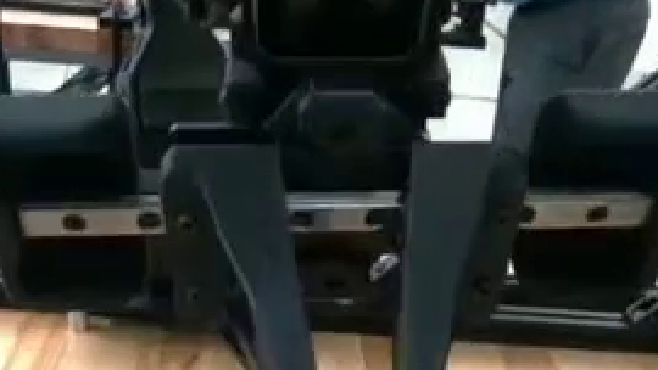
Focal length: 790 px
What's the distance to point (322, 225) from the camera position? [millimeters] 208 mm.
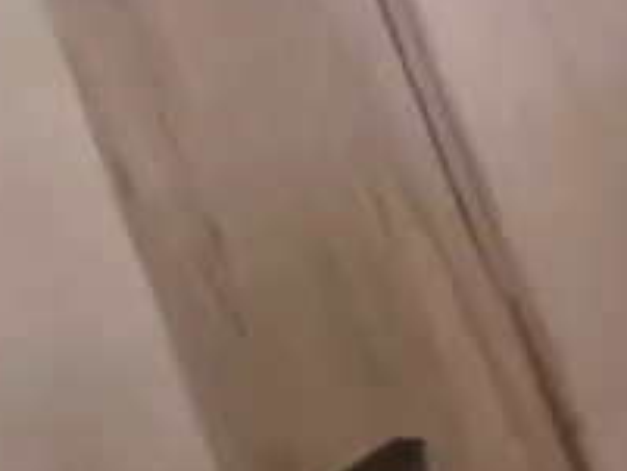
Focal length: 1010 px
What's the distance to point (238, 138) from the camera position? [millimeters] 122 mm.
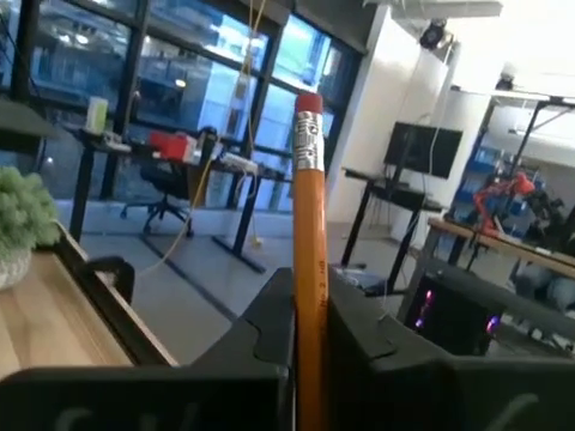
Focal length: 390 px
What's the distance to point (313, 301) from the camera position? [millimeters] 84 mm.
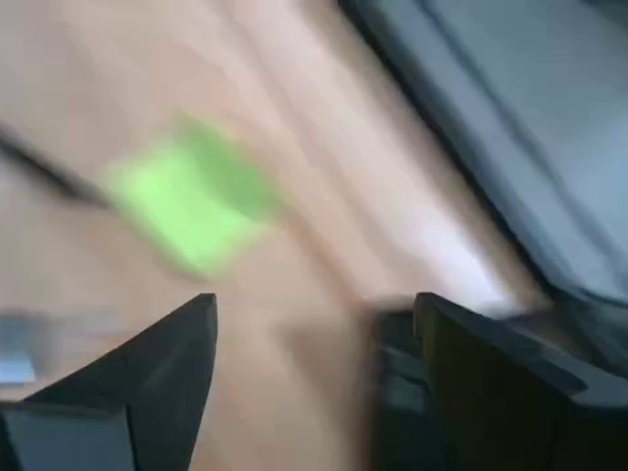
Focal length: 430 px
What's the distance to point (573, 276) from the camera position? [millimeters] 333 mm.
